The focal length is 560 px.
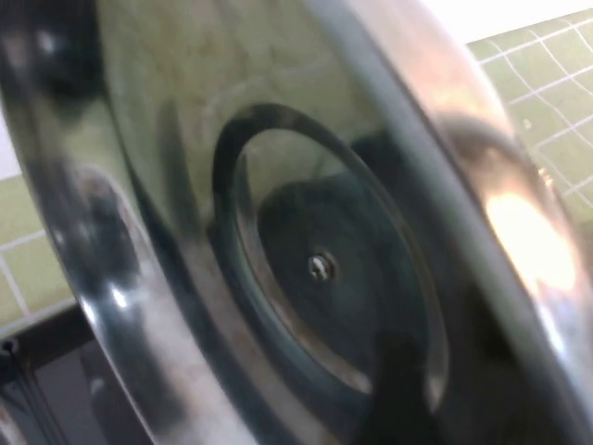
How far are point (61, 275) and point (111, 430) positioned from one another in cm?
8.9

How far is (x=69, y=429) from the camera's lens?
0.861ft

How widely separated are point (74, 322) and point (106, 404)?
0.05m

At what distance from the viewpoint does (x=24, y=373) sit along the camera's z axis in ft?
0.90

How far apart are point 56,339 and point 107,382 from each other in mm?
34

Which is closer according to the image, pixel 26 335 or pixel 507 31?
pixel 26 335

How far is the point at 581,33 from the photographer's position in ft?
1.76

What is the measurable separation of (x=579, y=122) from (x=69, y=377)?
419 mm

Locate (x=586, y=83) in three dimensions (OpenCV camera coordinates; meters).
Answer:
(0.257, -0.128, 0.492)

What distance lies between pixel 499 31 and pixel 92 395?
45.8 centimetres

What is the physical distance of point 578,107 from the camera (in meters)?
0.47

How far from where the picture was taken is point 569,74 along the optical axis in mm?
496

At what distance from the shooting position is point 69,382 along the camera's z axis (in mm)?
275

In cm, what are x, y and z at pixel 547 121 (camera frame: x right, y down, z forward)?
(20.3, -8.7, 45.2)

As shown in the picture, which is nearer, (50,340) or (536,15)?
(50,340)

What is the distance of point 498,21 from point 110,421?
46.0 cm

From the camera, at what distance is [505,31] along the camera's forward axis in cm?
51.8

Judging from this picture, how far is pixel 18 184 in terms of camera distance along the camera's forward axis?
33.2 centimetres

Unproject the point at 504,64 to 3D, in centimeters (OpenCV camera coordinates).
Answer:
(18.2, -14.3, 48.6)

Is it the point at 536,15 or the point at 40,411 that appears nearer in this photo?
the point at 40,411

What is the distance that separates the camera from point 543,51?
20.04 inches
